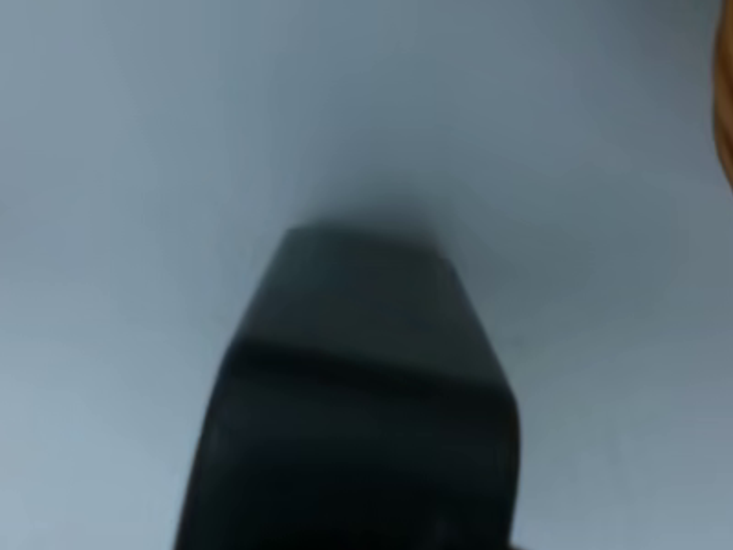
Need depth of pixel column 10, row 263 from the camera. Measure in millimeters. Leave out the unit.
217
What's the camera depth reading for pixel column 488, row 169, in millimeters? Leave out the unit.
220
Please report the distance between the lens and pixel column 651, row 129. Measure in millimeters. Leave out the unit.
221
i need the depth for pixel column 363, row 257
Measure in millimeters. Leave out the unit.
202
